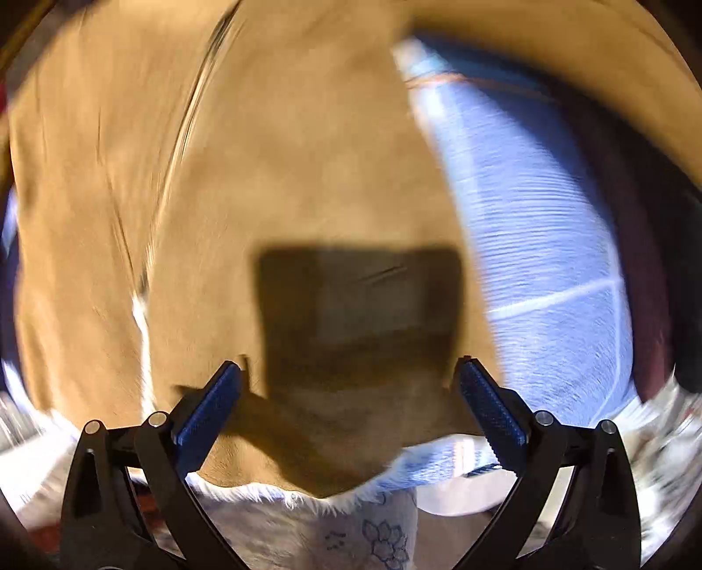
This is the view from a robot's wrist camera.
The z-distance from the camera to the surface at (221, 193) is 12.1 centimeters.
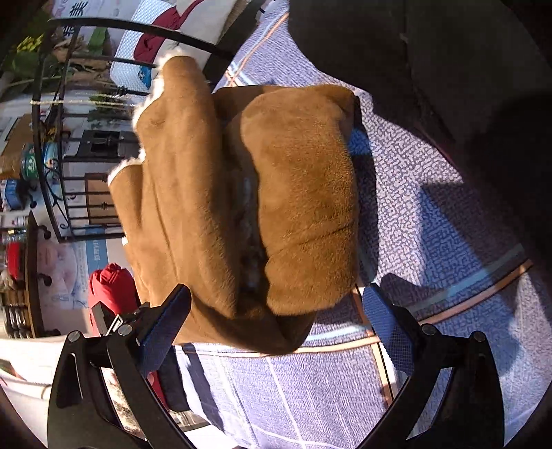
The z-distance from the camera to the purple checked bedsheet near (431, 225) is 9.7 centimeters.
